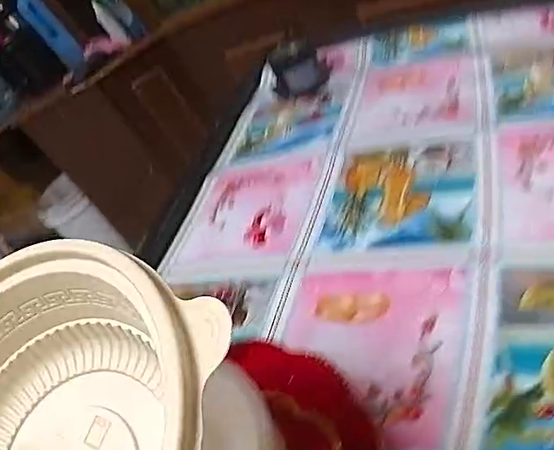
Question: Let me know the depth of point column 212, row 148.
Answer: Looks like 63.8 centimetres.

Question: If I'm looking through this camera, how far away is the tilted bowl at column 34, row 413?
Answer: Roughly 18.4 centimetres.

Question: What's the distance from my viewpoint to point column 494, row 170?
Answer: Depth: 39.2 centimetres.

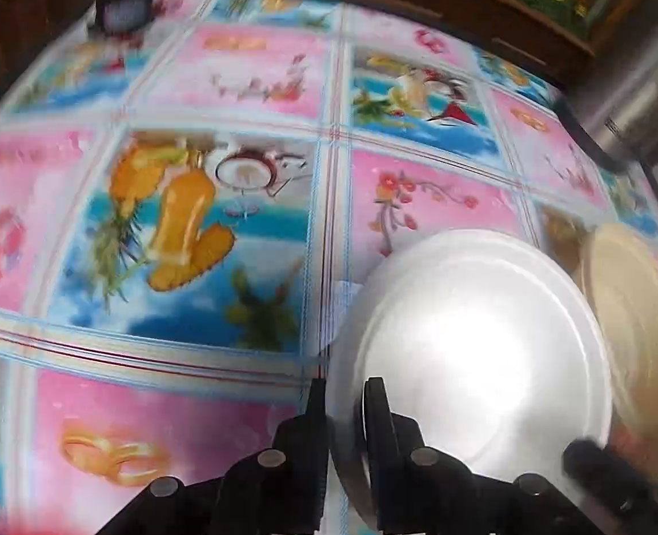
Question: Let me know the depth of the plate at column 486, row 358.
Answer: Looks like 15.0 centimetres.

Question: If I'm looking through this camera, how far away is the desk at column 212, row 210?
Answer: Roughly 17.3 centimetres.

Question: What's the distance from my viewpoint to point column 357, row 245?
Answer: Depth: 18.1 centimetres.

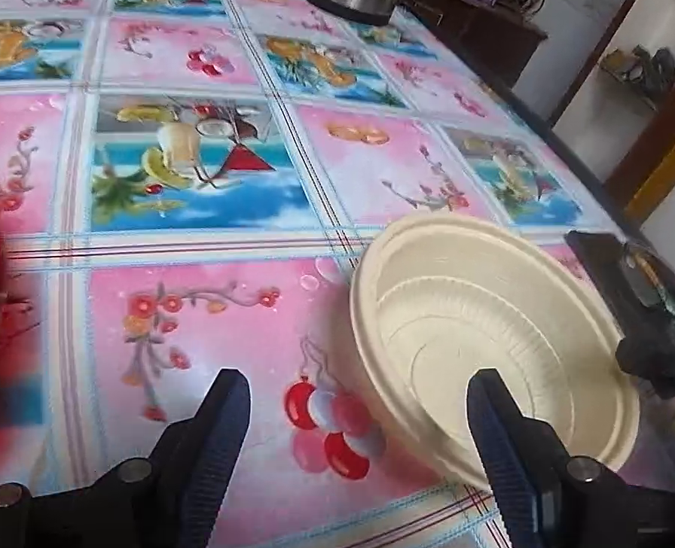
Question: Let me know the depth of the tabletop at column 195, row 306.
Answer: Looks like 19.5 centimetres.

Question: If I'm looking through this camera, how far away is point column 207, row 503?
Answer: Roughly 8.2 centimetres.

Question: What's the distance from my viewpoint to point column 569, row 32?
Answer: Depth: 143.4 centimetres.

